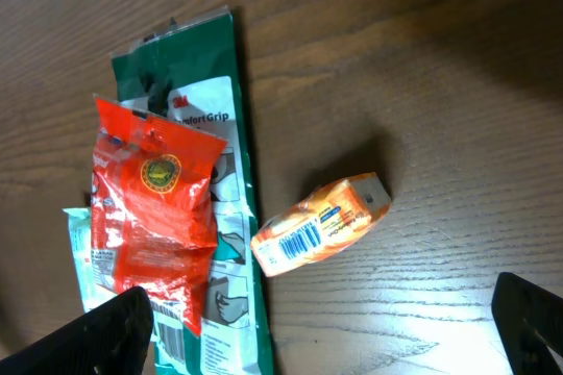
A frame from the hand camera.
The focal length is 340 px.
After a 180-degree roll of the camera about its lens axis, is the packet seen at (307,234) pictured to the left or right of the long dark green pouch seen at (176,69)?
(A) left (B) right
A
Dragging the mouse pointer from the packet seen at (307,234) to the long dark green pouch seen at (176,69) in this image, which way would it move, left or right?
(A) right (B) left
B
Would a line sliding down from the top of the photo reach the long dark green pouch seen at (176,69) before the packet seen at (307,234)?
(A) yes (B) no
A
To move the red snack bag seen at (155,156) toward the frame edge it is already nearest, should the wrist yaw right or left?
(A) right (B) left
A
